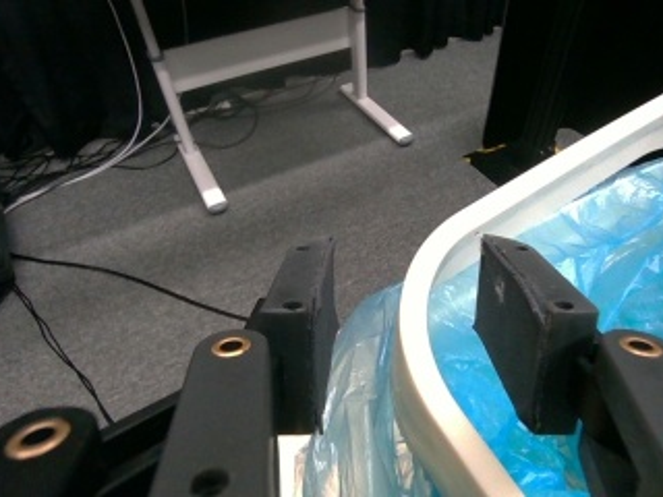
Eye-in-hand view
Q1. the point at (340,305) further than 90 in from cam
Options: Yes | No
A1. No

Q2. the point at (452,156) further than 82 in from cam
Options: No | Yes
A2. No

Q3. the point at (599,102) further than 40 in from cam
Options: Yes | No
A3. Yes

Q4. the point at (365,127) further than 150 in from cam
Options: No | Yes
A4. No

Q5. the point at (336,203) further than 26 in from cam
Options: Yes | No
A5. Yes

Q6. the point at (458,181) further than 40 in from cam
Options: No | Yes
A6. Yes

